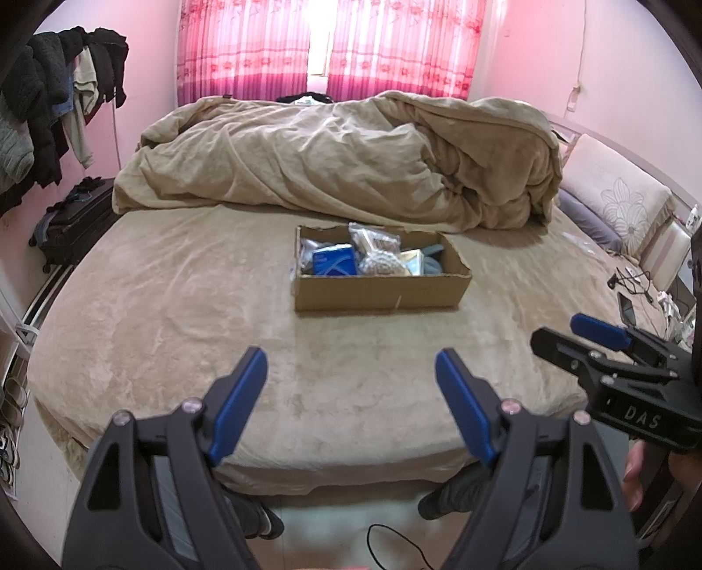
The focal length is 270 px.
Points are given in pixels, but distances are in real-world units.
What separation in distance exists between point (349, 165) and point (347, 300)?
12.44 inches

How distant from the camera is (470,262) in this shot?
0.53 meters

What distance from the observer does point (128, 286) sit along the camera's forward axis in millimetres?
343

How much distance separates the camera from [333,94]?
2.21 m

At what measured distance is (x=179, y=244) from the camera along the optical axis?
0.45 metres

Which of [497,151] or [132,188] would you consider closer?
[497,151]

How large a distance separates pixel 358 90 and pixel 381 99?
2124mm

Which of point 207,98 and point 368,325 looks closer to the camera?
point 368,325

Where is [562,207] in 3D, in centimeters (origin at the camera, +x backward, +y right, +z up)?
(-105.5, 113.0, 40.2)

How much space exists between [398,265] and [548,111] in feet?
7.72

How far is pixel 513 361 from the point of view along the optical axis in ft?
1.14

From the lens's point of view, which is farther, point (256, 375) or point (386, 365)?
point (386, 365)

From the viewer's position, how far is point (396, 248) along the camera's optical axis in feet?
1.28

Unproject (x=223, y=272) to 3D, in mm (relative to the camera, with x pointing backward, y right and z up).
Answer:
(-407, -205, 18)

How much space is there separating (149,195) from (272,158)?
14.18 inches

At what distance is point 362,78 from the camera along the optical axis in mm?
2123

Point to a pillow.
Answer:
(614, 202)

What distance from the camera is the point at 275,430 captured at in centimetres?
25.2
